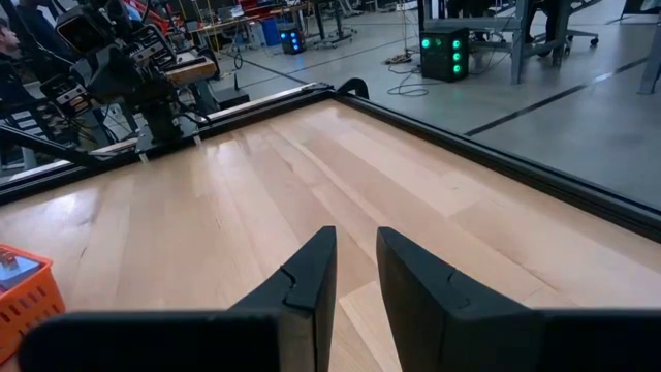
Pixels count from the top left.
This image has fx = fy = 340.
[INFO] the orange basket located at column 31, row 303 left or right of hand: left
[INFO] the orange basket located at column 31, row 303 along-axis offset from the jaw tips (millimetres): 141
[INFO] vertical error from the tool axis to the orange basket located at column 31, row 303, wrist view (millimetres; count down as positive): 146
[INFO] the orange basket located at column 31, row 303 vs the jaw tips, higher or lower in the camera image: lower
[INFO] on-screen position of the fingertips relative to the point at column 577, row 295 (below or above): above
